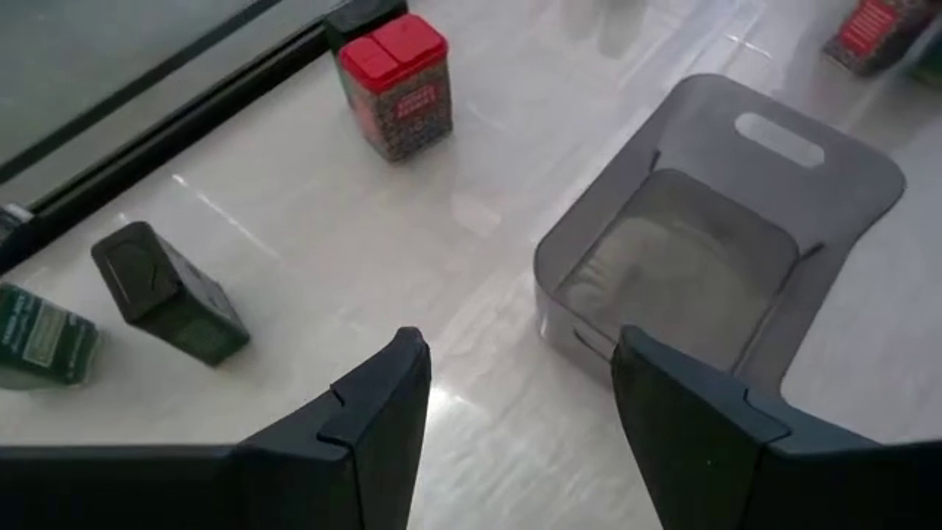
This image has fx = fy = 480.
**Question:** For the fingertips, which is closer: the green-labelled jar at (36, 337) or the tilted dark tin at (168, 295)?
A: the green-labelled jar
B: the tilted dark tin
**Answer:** B

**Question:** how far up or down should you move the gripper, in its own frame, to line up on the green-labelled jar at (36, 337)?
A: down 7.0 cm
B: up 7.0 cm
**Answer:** A

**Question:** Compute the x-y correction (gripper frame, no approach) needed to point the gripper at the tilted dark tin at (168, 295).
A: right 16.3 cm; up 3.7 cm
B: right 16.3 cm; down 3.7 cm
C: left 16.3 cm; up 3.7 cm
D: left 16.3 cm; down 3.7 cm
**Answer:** D

